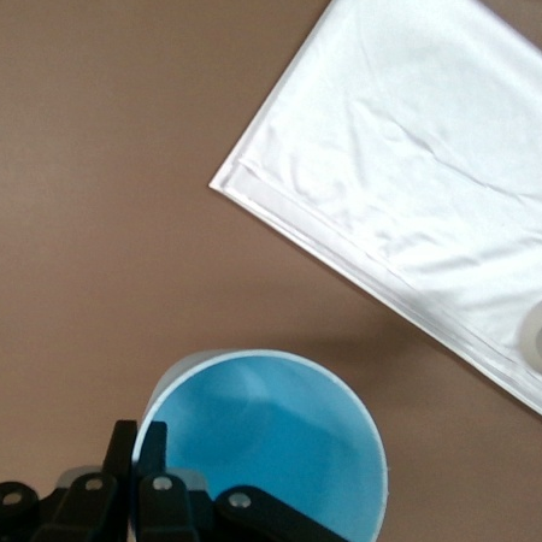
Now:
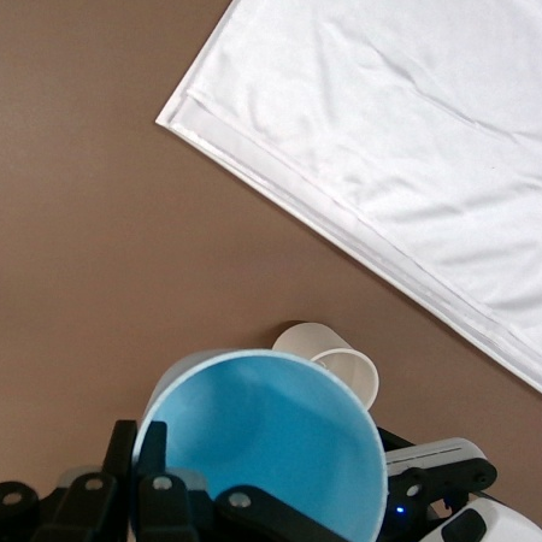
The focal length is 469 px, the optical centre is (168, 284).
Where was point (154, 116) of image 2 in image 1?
[208, 180]
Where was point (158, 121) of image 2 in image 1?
[211, 185]
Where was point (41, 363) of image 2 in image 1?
[99, 405]
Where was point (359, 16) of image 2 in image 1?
[384, 97]
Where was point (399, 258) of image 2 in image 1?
[425, 304]
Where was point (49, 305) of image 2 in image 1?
[109, 351]
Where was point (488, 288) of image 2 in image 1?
[505, 330]
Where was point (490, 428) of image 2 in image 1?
[514, 461]
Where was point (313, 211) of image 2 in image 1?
[349, 263]
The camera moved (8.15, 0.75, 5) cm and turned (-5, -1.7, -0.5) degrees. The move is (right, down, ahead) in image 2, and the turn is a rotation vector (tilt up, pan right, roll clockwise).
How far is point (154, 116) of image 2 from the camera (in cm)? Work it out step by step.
Same point in image 1: (208, 180)
Lens distortion: small
With the camera's turn undone = (208, 180) rotated by (5, 1.7, 0.5) degrees = (224, 136)
Disparity in x = 224 - 154 = 70 px
Pixels from centre = 224 - 168 = 56 px
Depth = (focal length * move right - pixels from centre * move ahead) / disparity = (469 * 8.15 - 56 * 5) / 70 = (3822.35 - 280) / 70 = 3542.35 / 70 = 50.6 cm
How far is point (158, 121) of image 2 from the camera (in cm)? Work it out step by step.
Same point in image 1: (211, 185)
Lens distortion: small
With the camera's turn undone = (211, 185) rotated by (5, 1.7, 0.5) degrees = (227, 141)
Disparity in x = 227 - 158 = 69 px
Pixels from centre = 227 - 168 = 59 px
Depth = (focal length * move right - pixels from centre * move ahead) / disparity = (469 * 8.15 - 59 * 5) / 69 = (3822.35 - 295) / 69 = 3527.35 / 69 = 51.1 cm
